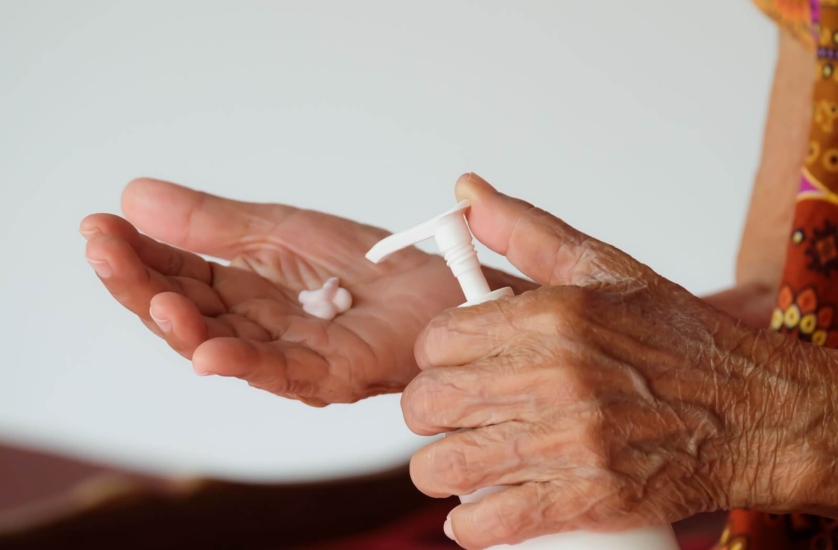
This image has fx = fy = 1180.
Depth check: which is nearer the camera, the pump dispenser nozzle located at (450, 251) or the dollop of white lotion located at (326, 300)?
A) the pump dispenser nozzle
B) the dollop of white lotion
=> A) the pump dispenser nozzle
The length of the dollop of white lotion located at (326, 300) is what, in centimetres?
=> 1.9 centimetres
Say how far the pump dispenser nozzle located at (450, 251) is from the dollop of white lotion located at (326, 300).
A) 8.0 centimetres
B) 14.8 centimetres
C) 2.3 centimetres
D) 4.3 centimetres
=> A) 8.0 centimetres
